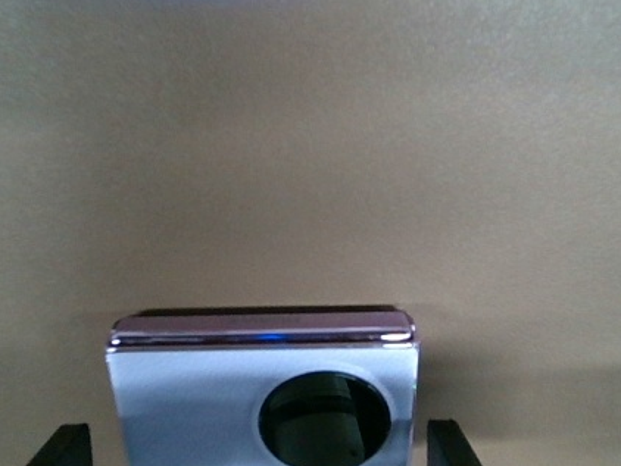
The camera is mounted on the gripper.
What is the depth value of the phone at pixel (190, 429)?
Along the camera's viewing axis, the phone at pixel (190, 429) is 136 millimeters out.
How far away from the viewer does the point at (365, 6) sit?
Seen from the camera, the point at (365, 6) lies at a depth of 110 millimeters.
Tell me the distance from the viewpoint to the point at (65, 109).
The picture puts the point at (65, 109) at a depth of 118 millimeters.
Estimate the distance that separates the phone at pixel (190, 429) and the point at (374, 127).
The phone at pixel (190, 429) and the point at (374, 127) sit about 83 millimeters from each other.
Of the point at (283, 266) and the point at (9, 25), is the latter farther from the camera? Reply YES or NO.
NO
